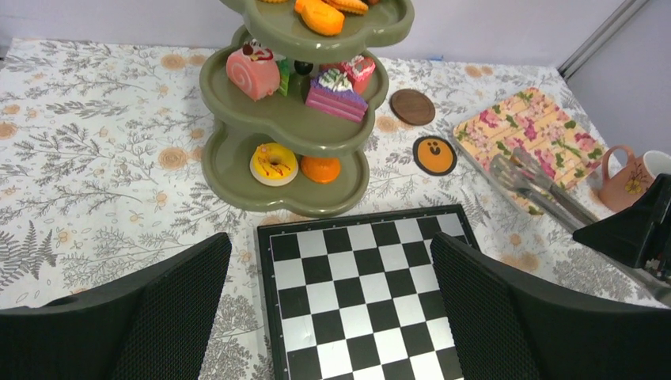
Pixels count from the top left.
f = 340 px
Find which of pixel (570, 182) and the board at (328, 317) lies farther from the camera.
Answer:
pixel (570, 182)
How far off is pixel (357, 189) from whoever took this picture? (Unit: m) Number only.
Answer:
0.517
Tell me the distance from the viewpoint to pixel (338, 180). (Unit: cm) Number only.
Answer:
52.7
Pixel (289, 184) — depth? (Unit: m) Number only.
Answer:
0.505
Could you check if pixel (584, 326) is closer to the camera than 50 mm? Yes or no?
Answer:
No.
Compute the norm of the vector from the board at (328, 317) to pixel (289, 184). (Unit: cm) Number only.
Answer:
19.8
